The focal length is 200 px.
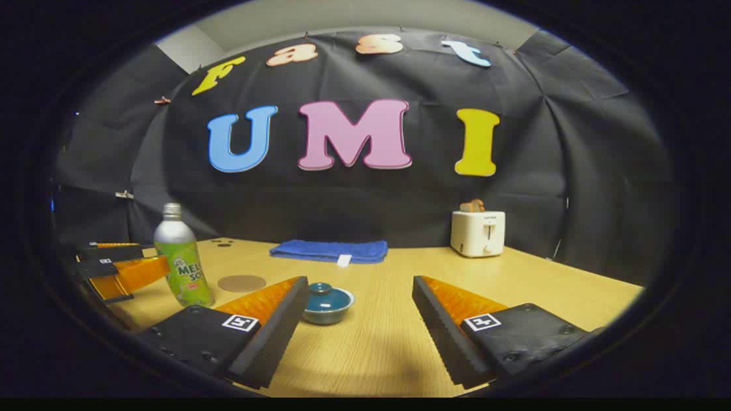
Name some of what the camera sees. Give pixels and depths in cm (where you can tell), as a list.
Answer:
- table (563, 289)
- lidded teacup (327, 301): 19.5 cm
- round brown coaster (242, 283): 27.4 cm
- blue cloth (329, 250): 49.9 cm
- bottle (182, 259)
- toaster (478, 233): 47.5 cm

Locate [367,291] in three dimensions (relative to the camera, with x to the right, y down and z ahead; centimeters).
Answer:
(0.4, 15.5, 29.1)

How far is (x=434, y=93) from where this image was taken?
1.747 feet

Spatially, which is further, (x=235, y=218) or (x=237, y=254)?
(x=235, y=218)

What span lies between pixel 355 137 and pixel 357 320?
54.8cm

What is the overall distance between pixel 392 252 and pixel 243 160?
61.0 centimetres

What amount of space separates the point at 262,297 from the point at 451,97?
29.57 inches

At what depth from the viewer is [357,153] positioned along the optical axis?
23.39 inches

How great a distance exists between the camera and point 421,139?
0.583m

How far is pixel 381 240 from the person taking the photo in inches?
26.00

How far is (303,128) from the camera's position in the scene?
0.570 metres

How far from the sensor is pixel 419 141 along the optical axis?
0.585m

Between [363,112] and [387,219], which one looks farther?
[387,219]

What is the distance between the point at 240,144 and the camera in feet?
1.867

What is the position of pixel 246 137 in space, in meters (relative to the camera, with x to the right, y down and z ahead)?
(-0.420, -0.281, 0.564)

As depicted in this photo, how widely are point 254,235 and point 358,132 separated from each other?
565mm

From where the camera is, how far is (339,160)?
1.977ft
